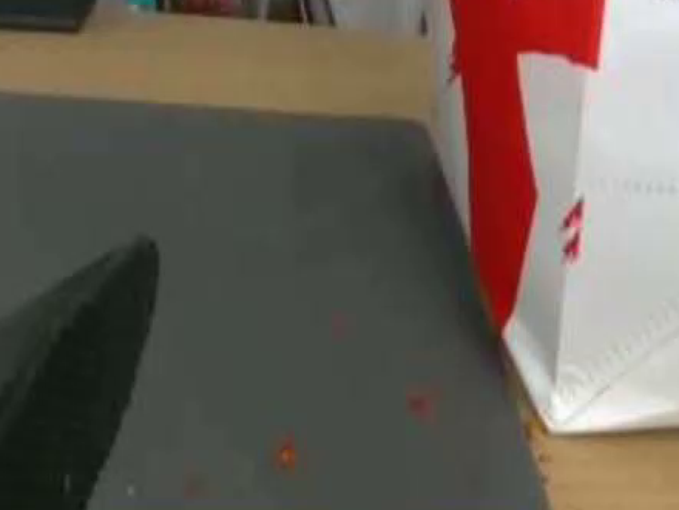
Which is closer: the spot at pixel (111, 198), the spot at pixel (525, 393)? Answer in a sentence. Measured from the camera, the closer of the spot at pixel (111, 198) and the spot at pixel (525, 393) is the spot at pixel (525, 393).
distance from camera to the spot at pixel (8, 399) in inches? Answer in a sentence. In camera coordinates, the spot at pixel (8, 399) has a depth of 3.3 inches.
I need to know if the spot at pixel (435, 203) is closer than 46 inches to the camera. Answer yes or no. yes
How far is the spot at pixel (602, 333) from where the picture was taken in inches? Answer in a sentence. The spot at pixel (602, 333) appears at a camera distance of 12.4 inches.
